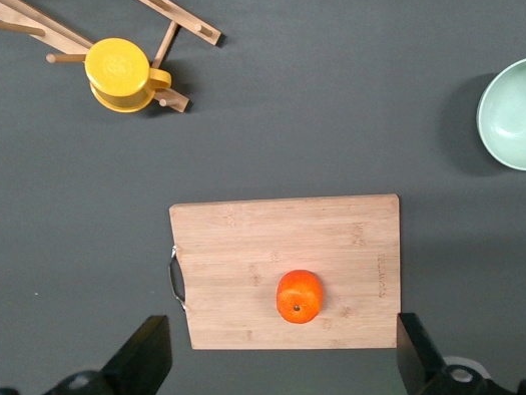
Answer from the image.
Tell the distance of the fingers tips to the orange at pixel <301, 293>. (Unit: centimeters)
36.8 cm

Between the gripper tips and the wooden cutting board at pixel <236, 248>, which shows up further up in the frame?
the wooden cutting board at pixel <236, 248>

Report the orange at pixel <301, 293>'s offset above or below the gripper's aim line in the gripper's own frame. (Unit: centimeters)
10.5 cm down

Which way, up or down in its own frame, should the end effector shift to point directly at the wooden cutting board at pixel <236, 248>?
down

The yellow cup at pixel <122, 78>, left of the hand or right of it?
left

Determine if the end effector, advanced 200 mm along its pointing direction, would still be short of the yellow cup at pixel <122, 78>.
yes

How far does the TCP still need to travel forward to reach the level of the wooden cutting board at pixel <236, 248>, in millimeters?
405 mm

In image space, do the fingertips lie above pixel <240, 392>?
yes

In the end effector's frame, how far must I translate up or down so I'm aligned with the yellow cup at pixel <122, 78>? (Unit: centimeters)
16.6 cm up

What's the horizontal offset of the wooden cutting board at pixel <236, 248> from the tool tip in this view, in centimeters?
9.8 cm left

